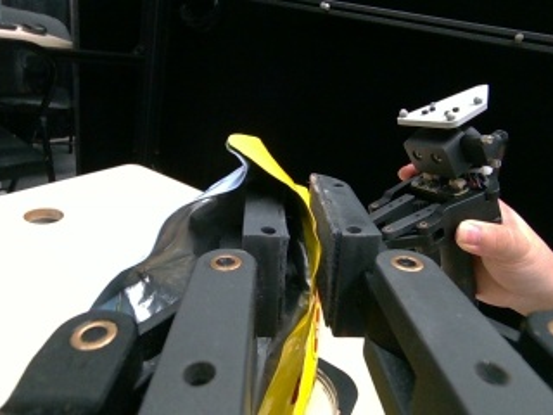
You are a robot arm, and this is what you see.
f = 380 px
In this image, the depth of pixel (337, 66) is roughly 110.8 cm.
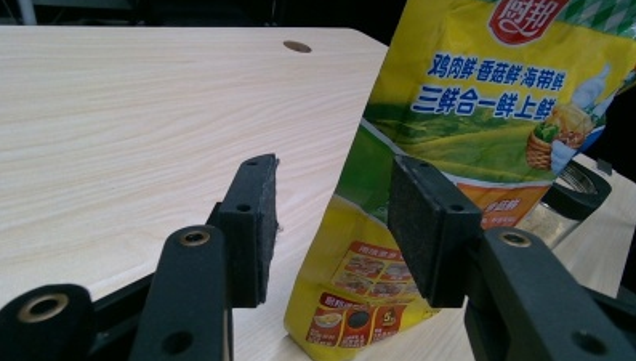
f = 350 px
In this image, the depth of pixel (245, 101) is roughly 39.2 cm.
